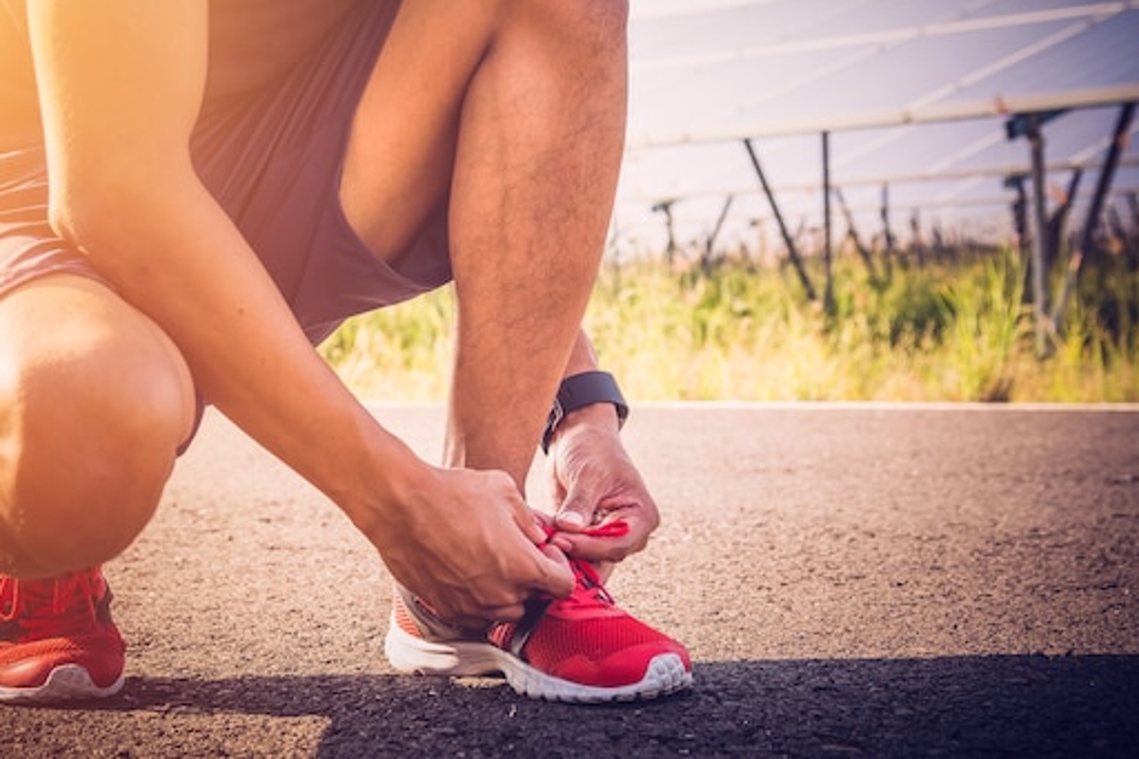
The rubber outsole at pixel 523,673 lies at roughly 1032 millimeters from the camera.
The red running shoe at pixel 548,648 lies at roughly 1024 millimeters from the camera.
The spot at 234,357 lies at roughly 911 millimeters from the camera.
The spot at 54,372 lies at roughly 878 millimeters from the camera.
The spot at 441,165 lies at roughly 1171 millimeters from the camera.
